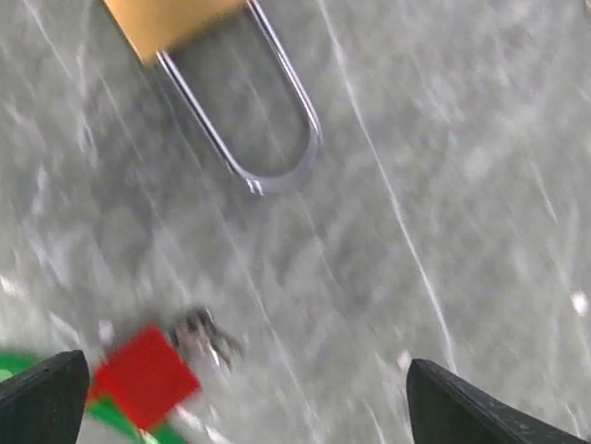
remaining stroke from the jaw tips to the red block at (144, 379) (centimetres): 3.3
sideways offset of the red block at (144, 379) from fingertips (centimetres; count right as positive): -4.3
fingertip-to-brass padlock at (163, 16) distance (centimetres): 13.4
